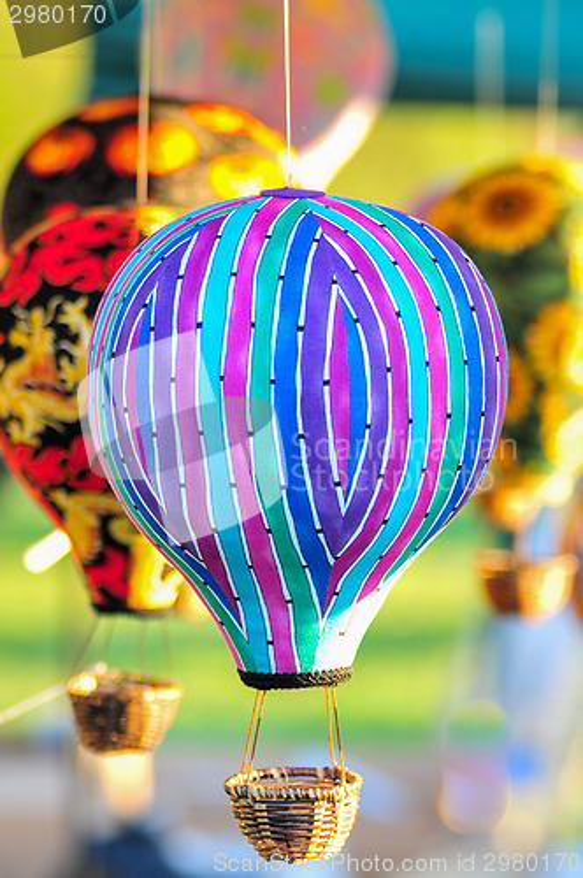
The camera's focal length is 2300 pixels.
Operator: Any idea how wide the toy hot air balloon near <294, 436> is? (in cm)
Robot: 18.9 cm.
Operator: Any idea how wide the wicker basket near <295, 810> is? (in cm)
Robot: 6.1 cm.
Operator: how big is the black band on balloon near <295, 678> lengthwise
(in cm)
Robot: 5.5 cm.
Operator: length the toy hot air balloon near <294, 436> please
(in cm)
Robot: 31.1 cm.
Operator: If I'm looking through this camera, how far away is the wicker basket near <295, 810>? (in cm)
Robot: 113.3 cm.
